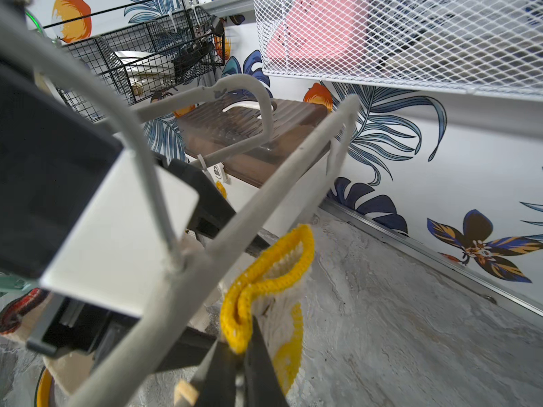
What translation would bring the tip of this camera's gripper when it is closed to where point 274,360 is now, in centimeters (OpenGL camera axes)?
(1.3, -1.3, -0.3)

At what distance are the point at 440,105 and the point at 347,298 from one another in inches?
12.13

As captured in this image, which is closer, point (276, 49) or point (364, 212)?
point (276, 49)

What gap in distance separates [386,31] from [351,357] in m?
0.380

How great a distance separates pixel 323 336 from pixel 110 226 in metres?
0.379

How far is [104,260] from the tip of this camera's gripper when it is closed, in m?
0.061

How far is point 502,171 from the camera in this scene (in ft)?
1.186

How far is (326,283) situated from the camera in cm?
43.0

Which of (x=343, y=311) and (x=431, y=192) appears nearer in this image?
(x=343, y=311)

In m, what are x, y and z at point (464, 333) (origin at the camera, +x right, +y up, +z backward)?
(0.267, -0.170, -0.363)

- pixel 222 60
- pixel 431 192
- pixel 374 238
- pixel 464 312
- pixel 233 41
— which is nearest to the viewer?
pixel 464 312

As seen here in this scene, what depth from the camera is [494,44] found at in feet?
0.646

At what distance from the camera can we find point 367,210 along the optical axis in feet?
1.816

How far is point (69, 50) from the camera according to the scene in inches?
16.95

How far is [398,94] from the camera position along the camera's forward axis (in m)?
0.386

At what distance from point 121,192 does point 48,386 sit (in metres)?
0.513

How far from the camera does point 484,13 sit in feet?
0.654

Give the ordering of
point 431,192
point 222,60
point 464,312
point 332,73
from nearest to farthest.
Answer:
point 332,73 < point 464,312 < point 431,192 < point 222,60

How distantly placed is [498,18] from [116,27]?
64.4 cm

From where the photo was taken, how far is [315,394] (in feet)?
1.049

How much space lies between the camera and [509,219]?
1.271 ft

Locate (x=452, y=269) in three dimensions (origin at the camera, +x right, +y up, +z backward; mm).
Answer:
(302, -104, -433)

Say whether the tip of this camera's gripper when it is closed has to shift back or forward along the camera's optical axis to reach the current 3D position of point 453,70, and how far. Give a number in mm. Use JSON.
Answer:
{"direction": "forward", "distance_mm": 119}

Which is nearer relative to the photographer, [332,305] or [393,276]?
[332,305]

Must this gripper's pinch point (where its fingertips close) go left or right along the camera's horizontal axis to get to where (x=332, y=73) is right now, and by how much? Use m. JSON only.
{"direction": "right", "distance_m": 0.085}

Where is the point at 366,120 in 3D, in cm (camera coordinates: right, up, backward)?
(17.0, 14.3, -44.5)
